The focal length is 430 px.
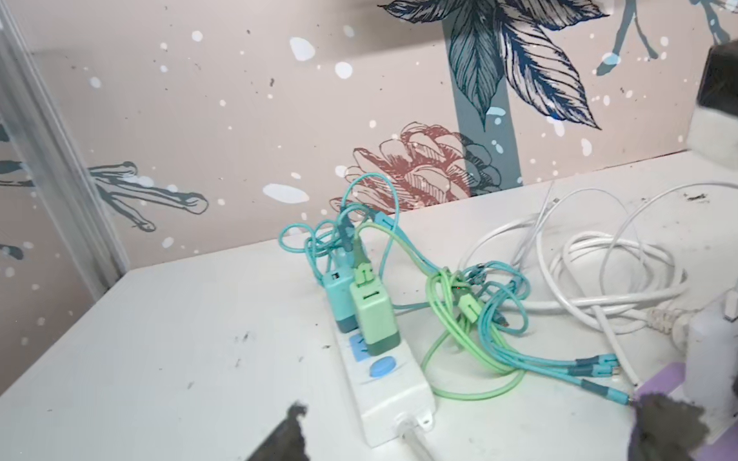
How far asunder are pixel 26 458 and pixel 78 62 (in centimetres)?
45.2

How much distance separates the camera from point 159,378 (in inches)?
18.59

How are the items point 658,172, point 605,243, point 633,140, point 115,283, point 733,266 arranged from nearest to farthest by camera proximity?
point 733,266, point 605,243, point 658,172, point 633,140, point 115,283

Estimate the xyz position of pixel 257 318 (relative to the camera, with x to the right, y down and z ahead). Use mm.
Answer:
(-113, 85, 513)

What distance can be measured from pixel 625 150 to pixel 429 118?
0.327 m

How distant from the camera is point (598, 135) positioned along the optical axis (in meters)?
0.634

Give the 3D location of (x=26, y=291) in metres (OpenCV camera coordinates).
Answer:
(-0.409, 0.064, 0.650)

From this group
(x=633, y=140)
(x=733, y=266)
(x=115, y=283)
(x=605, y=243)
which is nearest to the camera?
(x=733, y=266)

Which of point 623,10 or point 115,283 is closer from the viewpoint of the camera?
point 623,10

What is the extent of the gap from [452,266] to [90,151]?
536 millimetres

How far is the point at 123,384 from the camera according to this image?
1.579ft

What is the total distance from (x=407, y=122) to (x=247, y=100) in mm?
228

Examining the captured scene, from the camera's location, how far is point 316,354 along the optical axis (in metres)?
0.432

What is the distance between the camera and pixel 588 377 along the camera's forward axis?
12.25 inches

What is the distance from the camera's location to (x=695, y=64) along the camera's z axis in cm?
57.7

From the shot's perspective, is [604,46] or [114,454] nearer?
[114,454]

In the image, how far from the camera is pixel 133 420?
432 millimetres

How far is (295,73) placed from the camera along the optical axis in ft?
2.102

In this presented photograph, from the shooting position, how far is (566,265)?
429 millimetres

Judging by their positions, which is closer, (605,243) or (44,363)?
(605,243)

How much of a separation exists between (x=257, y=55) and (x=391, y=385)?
485 millimetres

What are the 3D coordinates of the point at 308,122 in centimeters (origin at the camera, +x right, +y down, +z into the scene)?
(-8.5, -15.1, 66.6)

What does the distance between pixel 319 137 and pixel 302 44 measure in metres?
0.125
